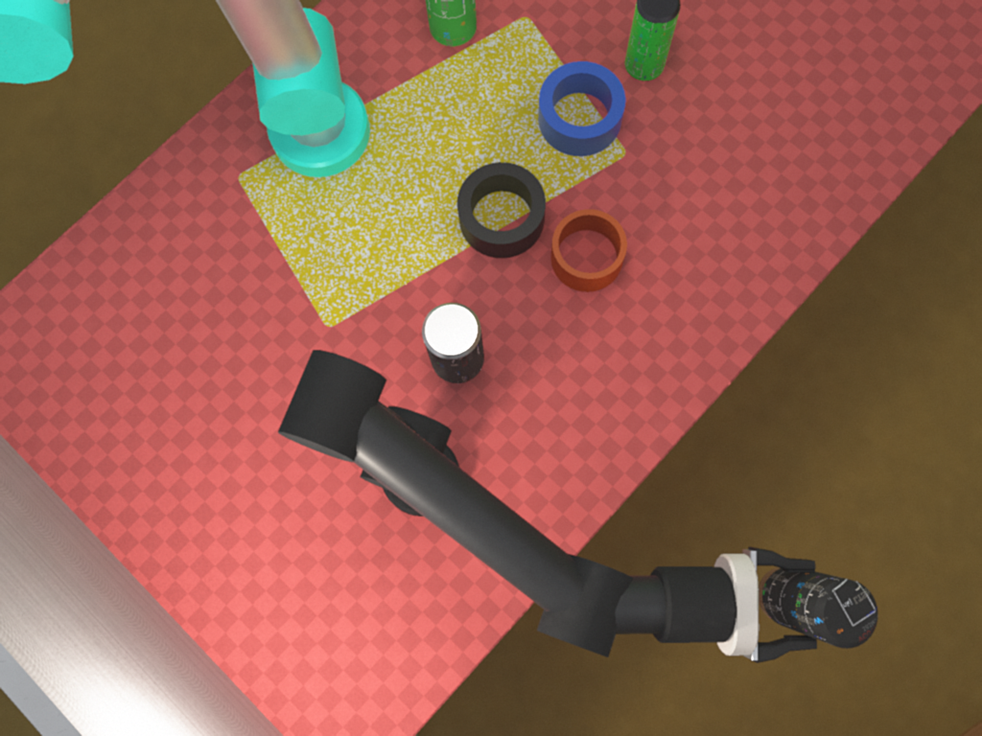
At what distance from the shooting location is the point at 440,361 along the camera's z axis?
1.054 meters

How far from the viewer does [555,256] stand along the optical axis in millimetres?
1134

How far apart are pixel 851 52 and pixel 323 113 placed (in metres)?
0.707

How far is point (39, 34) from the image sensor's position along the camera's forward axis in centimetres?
79.0

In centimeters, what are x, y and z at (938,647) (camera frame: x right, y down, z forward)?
(80.9, 50.6, 168.8)

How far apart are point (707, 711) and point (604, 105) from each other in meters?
1.082

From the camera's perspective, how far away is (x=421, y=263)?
118.7 centimetres

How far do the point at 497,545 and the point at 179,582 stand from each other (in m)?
0.463

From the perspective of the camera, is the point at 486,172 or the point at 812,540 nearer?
the point at 486,172

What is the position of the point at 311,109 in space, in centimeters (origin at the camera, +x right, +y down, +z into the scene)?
(-20.8, -29.9, 108.1)

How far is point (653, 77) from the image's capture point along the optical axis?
1.235 m

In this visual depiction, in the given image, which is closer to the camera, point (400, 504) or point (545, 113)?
point (400, 504)

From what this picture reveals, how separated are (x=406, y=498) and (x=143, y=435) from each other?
474 mm

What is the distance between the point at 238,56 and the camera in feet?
6.678

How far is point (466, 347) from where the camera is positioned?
1031 millimetres

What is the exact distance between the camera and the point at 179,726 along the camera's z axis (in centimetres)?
82.9

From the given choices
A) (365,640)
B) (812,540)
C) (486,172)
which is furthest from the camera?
(812,540)
